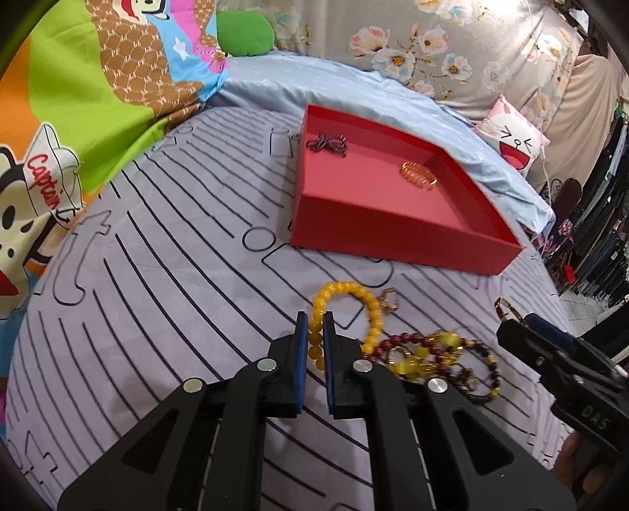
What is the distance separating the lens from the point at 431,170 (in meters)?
0.368

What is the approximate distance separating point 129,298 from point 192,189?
0.387 ft

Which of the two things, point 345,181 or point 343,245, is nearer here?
point 343,245

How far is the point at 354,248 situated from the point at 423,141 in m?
0.283

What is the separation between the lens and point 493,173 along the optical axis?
0.523 m

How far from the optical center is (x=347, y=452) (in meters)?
0.099

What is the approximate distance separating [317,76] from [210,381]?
0.765 meters

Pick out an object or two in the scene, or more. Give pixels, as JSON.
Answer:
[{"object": "yellow bead bracelet", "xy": [346, 310]}]

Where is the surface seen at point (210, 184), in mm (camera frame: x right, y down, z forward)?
(-100, -68, 208)

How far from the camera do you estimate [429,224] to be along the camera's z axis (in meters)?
0.163

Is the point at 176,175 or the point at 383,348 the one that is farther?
the point at 176,175

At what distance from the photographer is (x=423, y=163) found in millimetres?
370

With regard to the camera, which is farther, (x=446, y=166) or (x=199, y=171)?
(x=446, y=166)

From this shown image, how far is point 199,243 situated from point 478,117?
148.2 cm

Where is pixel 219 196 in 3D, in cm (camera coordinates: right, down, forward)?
(-8.5, -5.3, 20.1)

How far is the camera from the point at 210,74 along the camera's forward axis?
367 millimetres

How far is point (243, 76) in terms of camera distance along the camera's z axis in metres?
0.415

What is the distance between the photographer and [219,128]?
293 mm
